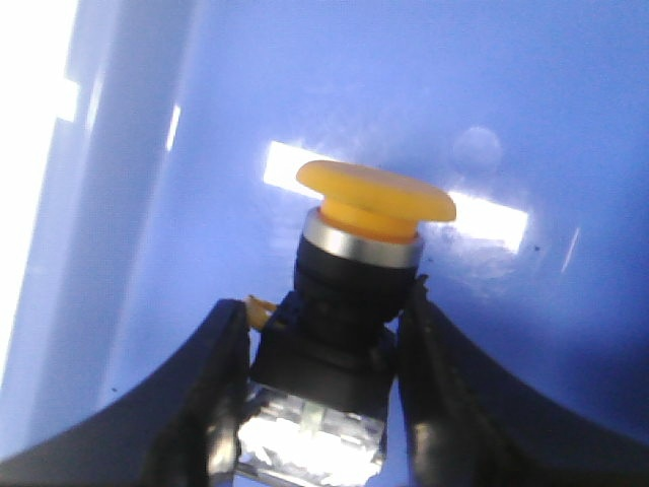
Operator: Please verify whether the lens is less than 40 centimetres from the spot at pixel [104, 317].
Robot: yes
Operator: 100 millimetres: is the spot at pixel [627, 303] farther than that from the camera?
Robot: yes
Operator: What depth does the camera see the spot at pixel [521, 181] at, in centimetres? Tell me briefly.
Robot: Along the camera's viewing axis, the spot at pixel [521, 181] is 16.9 centimetres out.
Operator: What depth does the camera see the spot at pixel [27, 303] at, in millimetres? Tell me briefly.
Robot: From the viewpoint of this photo, the spot at pixel [27, 303] is 163 millimetres away.
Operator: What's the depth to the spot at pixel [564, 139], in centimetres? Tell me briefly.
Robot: Looking through the camera, the spot at pixel [564, 139] is about 16.6 centimetres away.
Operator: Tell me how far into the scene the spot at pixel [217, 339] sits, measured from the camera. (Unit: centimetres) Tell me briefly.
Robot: Relative to the camera, the spot at pixel [217, 339] sits at a depth of 9.7 centimetres.
